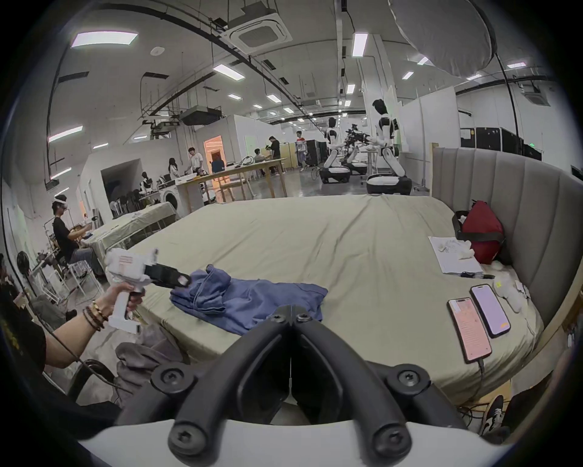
[request] Between the spot at (369,245) and the spot at (167,217), which is nearer the lens?
[reply] the spot at (369,245)
[request] Give the depth of the spot at (407,239) relative to the camera.
[reply] 53.0 cm
[request] I want to know how far the spot at (199,221) is from the spot at (365,299).
[reply] 116.4 cm
[request] In this picture, how far from the camera is the spot at (199,221)?
[reply] 113.0 cm
[request] Can you tell me which is farther away, the spot at (365,299) or the spot at (209,210)?
[reply] the spot at (209,210)
[request] From where this photo was taken, how far away is the spot at (271,256)?
[reply] 58.0 cm
[request] What distance separates the spot at (209,210) from the spot at (271,256)?
[reply] 107.6 cm
